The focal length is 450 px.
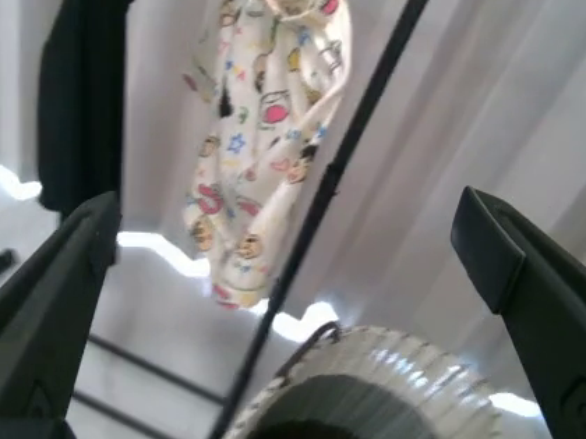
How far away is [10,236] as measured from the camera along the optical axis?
1225 mm

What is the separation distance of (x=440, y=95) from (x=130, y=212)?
0.975 metres

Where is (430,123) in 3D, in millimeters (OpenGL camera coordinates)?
(296, 209, -999)

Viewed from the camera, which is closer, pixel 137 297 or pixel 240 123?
pixel 240 123

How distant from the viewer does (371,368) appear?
2.931ft

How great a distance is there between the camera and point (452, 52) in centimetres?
91.7

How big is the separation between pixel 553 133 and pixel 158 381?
1.055 meters

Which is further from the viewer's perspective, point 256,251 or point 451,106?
point 451,106

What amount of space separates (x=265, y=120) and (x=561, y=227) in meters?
0.858

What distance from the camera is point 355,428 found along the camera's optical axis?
984 millimetres

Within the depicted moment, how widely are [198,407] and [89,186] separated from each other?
641mm

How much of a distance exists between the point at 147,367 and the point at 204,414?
187 mm

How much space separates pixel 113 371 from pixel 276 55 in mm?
901

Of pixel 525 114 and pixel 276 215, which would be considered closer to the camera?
pixel 276 215

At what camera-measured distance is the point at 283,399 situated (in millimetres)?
895

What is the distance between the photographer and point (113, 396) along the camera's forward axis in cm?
102.5

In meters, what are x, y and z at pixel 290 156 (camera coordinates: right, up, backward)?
(-0.003, 0.067, -0.482)

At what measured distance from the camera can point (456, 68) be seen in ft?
3.049

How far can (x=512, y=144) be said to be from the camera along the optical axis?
99.5cm

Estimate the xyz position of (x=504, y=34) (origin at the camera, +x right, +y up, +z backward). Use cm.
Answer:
(40.1, 35.4, -88.1)

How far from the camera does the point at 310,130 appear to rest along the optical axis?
1.490 feet
